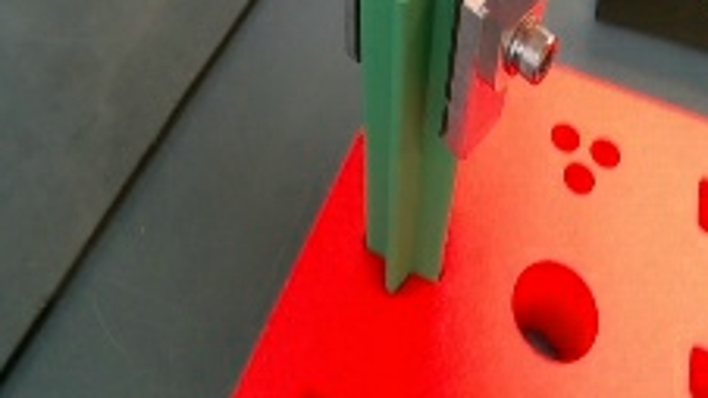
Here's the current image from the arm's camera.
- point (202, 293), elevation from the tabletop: 0.0 inches.
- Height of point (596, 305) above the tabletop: 1.9 inches.
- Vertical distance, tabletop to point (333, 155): 0.0 inches.
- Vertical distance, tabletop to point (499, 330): 1.9 inches.
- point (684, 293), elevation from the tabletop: 2.0 inches.
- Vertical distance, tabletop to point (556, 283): 1.6 inches.
